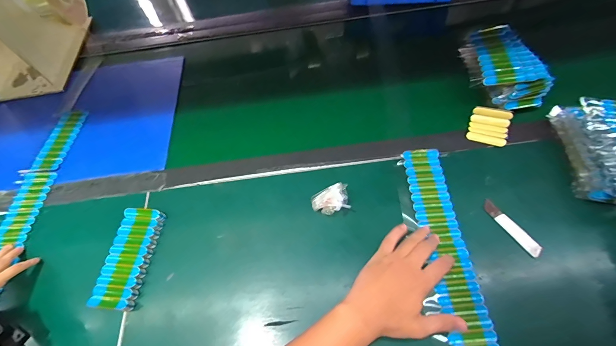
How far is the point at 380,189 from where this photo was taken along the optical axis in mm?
485

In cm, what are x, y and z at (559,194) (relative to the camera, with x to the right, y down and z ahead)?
(42.0, 3.5, 47.1)

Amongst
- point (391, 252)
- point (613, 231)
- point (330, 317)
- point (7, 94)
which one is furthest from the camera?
point (7, 94)

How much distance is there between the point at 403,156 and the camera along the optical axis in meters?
0.494

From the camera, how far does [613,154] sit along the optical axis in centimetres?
42.5

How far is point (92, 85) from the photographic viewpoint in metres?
0.682

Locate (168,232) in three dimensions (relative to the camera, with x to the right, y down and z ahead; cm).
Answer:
(-23.8, 10.2, 48.1)

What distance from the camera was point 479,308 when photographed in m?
0.388

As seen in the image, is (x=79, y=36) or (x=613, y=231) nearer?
(x=613, y=231)

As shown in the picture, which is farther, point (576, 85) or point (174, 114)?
point (576, 85)

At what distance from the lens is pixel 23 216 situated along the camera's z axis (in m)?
0.510

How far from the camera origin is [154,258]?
0.463 m

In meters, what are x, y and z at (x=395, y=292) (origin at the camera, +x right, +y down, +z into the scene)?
(0.113, 0.155, 0.364)

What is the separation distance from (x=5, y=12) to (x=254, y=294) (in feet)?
2.590

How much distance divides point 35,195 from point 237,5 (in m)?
1.573

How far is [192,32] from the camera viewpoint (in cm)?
76.8

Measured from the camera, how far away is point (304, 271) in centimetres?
43.1

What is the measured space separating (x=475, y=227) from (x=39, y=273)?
0.764m

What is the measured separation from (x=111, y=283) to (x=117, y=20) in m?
1.132

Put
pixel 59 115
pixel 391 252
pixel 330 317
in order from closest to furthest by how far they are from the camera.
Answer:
1. pixel 330 317
2. pixel 391 252
3. pixel 59 115

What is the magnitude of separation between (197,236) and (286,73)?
2.195 ft

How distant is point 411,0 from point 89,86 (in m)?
0.828

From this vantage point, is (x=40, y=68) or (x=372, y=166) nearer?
(x=372, y=166)
